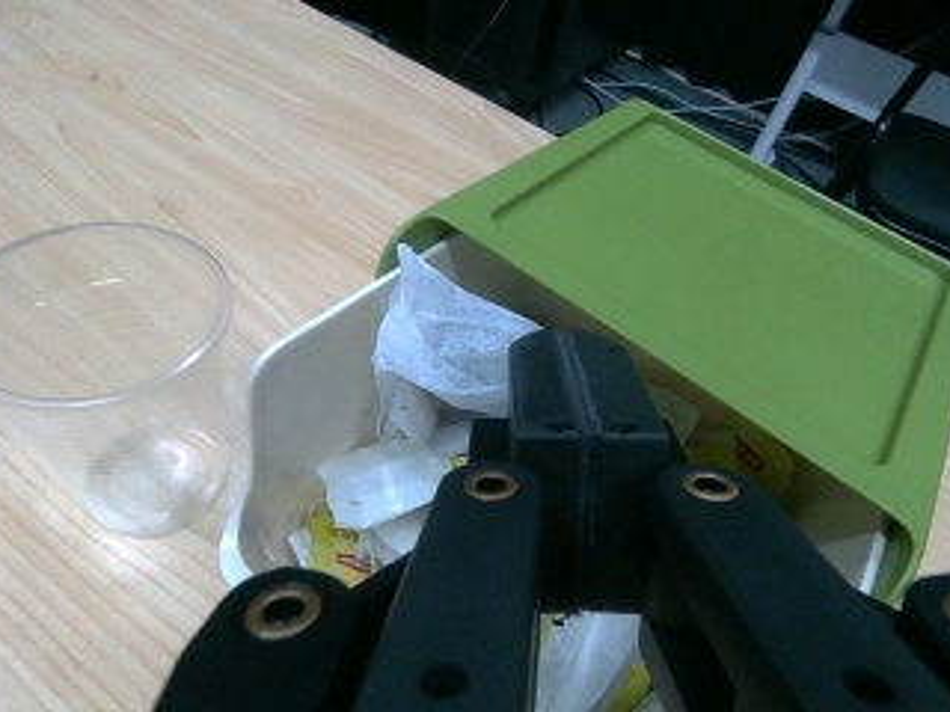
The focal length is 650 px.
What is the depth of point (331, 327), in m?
0.159
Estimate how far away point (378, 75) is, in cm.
49.3
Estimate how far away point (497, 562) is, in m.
0.061
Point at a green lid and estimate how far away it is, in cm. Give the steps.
Position in the image: (785, 304)
Endpoints: (542, 151), (945, 449)
Size in the image = sqrt((945 - 542)^2 + (449 - 151)^2) = 501 px
Physical size ≈ 13.8 cm
Depth = focal length * physical size / size in the image = 650 * 13.8 / 501 = 17.9 cm
